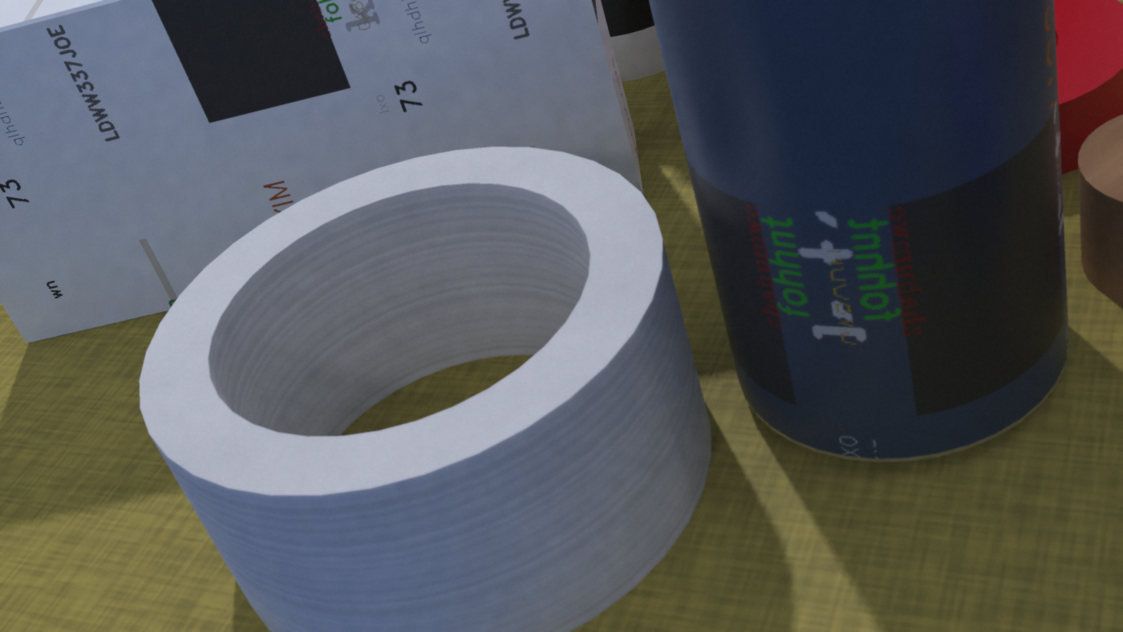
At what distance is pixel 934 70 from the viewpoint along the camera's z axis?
8.24 inches

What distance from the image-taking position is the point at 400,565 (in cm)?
23.4

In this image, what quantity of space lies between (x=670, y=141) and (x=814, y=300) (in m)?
0.145

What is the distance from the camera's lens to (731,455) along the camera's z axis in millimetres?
276

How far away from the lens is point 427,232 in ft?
0.986

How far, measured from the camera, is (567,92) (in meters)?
0.336

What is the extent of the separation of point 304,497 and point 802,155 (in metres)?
0.098

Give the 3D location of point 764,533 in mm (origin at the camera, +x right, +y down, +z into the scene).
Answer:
(38, 41, 258)

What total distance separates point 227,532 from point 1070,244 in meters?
0.187

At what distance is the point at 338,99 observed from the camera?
336mm

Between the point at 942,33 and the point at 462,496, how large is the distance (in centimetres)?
10.5

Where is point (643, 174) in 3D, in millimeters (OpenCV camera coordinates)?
(22, -38, 367)

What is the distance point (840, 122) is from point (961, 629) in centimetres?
8.7

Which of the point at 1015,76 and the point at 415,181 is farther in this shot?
the point at 415,181

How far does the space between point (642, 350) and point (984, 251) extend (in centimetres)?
6.0

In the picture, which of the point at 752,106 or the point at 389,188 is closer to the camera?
the point at 752,106

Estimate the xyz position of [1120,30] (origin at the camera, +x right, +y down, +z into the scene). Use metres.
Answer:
(0.132, -0.068, 0.327)

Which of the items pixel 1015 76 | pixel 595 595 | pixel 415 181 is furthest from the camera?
pixel 415 181

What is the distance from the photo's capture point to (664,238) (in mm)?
341

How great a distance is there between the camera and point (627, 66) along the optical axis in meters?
0.407

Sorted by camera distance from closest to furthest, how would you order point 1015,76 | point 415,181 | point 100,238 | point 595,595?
1. point 1015,76
2. point 595,595
3. point 415,181
4. point 100,238

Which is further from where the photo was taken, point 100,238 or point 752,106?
point 100,238

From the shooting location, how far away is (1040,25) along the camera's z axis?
0.718 feet
